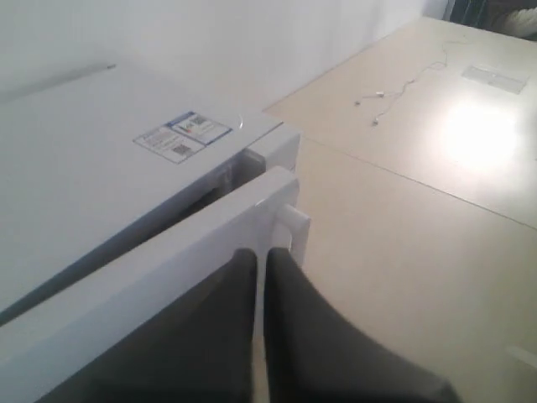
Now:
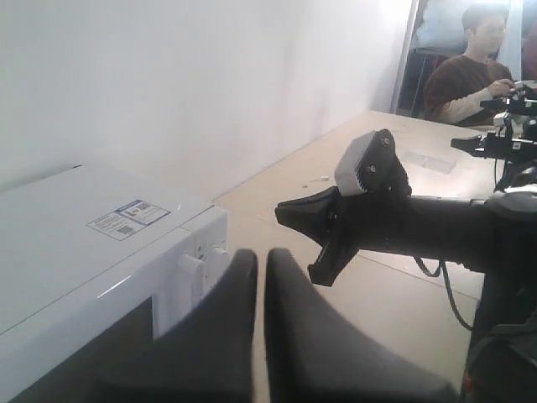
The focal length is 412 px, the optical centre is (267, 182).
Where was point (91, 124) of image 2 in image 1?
[126, 14]
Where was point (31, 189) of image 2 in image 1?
[61, 93]
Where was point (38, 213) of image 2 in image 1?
[73, 124]
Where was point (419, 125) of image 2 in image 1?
[481, 36]
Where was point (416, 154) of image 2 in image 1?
[480, 70]
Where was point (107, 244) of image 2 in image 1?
[162, 167]
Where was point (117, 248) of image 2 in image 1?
[175, 173]
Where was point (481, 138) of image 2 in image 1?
out of view
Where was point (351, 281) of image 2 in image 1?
[416, 213]
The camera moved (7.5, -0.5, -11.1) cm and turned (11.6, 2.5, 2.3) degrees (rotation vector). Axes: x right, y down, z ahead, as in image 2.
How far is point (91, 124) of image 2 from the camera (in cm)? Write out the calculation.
Match in image 1: (126, 14)
Lens distortion: small
Without the rotation = (126, 14) rotated by (-11.6, -2.5, -2.3) degrees = (110, 109)
Shift in x = 110 - 91 = 19 px
Pixels from centre = 110 - 267 = -157 px
Depth = (focal length * move right - pixels from centre * move ahead) / shift = (412 * 7.5 - (-157) * (-11.1)) / 19 = (3090 - 1742.7) / 19 = 1347.3 / 19 = 70.9 cm
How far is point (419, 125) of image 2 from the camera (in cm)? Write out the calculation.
Match in image 1: (481, 36)
Lens distortion: small
Without the rotation = (481, 36) rotated by (-11.6, -2.5, -2.3) degrees = (445, 119)
Shift in x = 445 - 419 = 26 px
Pixels from centre = 445 - 267 = 178 px
Depth = (focal length * move right - pixels from centre * move ahead) / shift = (412 * 7.5 - 178 * (-11.1)) / 26 = (3090 - (-1975.8)) / 26 = 5065.8 / 26 = 194.8 cm
